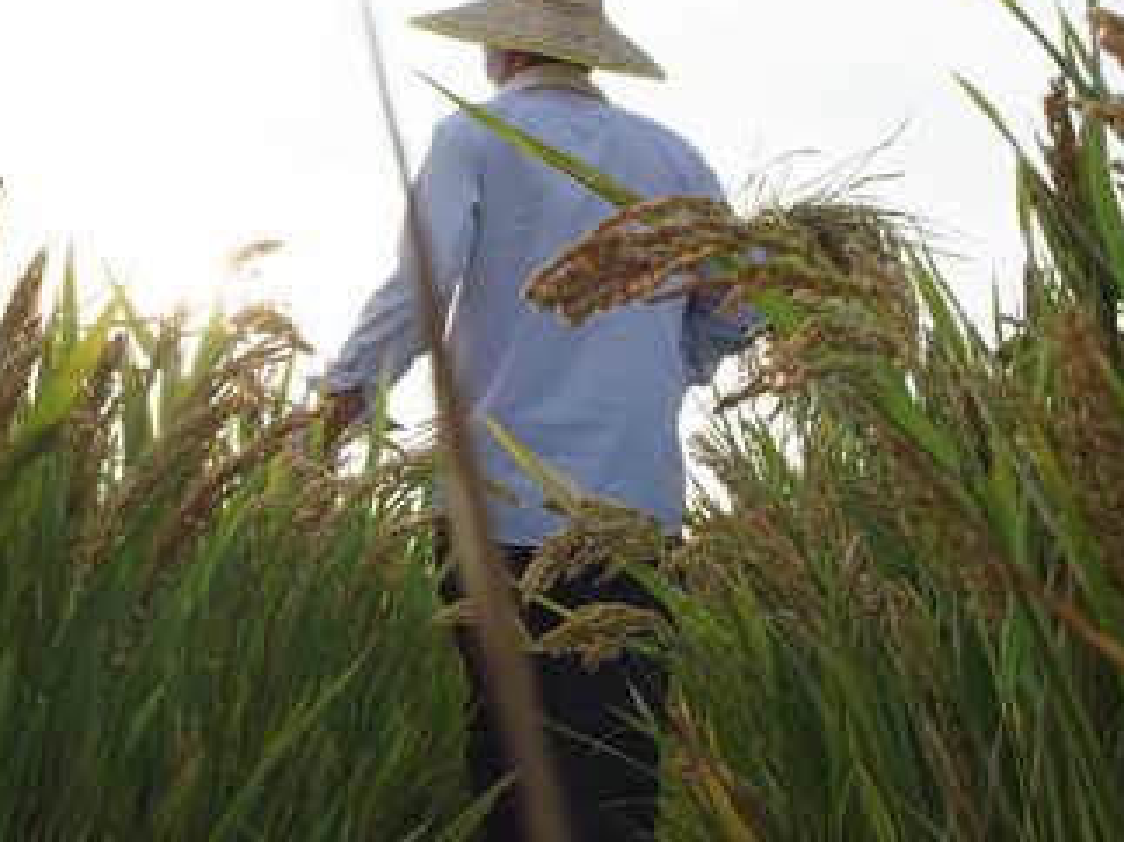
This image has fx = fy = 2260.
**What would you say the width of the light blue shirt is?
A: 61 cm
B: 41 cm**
A

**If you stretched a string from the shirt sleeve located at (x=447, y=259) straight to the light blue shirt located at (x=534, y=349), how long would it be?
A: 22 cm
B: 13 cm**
A

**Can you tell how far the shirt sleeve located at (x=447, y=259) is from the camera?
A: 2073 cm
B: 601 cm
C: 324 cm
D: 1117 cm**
C

